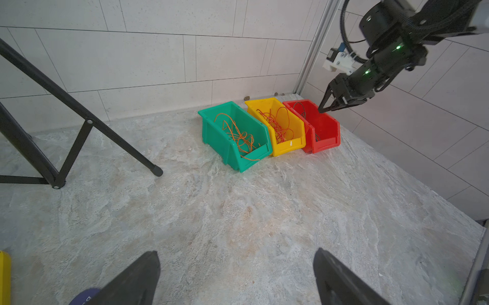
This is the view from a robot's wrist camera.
<question>From the jaws, how far left or right is the tripod at (41, 163)? Give it in cm. Roughly is fine. Count right as positive.</question>
<answer>-32</answer>
<question>Is the tripod at (41, 163) still farther away than 10 centimetres along the line the tool tip is pointing?</question>
<answer>Yes</answer>
